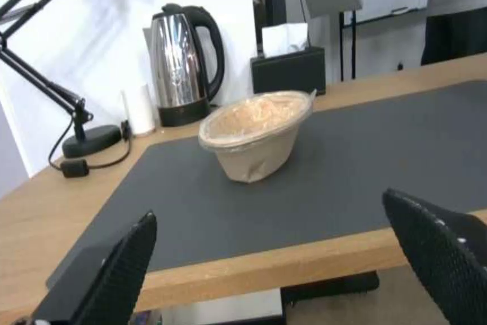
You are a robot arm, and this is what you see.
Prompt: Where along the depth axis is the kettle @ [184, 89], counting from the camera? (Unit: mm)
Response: It's roughly 721 mm from the lens.

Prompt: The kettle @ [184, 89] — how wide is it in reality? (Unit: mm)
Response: It measures about 199 mm.

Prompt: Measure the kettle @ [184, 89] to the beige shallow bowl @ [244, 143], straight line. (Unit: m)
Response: Roughly 0.460 m.

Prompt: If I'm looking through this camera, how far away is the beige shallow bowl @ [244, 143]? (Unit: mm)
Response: 319 mm from the camera.

